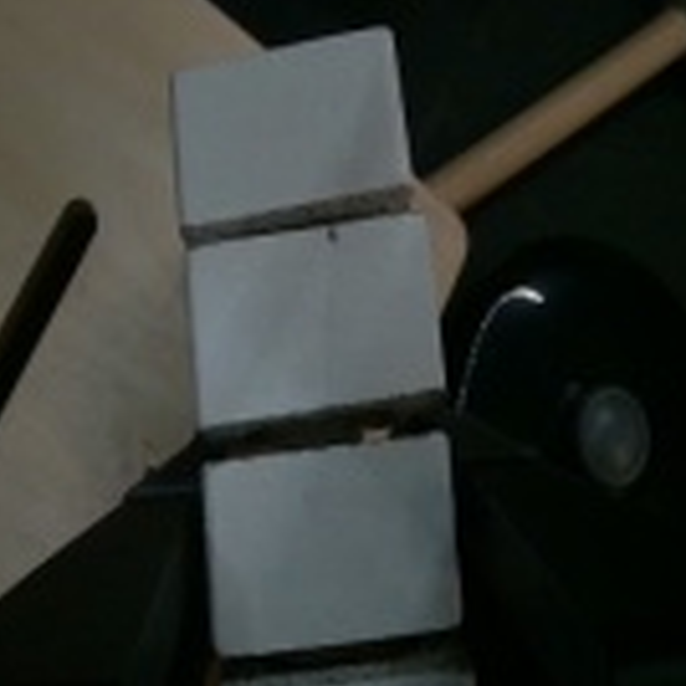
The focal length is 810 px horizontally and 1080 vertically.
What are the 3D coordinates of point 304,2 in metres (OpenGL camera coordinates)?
(-0.014, 0.091, -0.284)

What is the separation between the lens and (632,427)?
25.2cm

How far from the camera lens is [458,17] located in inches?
11.46

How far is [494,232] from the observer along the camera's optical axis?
0.931 ft

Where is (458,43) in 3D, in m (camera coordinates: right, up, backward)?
(0.041, 0.081, -0.290)

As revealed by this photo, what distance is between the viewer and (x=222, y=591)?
0.108 meters

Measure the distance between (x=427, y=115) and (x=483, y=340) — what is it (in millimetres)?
64

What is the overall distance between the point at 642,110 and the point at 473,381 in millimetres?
102

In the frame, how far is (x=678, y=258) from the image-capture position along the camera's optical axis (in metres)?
0.291

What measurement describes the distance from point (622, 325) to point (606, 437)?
3.9cm

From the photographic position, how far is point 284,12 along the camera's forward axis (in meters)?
0.282

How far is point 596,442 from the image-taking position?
9.90 inches

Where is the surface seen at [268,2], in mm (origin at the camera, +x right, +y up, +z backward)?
(-26, 90, -281)

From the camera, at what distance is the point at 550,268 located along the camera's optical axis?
0.279 meters

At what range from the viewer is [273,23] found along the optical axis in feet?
0.922
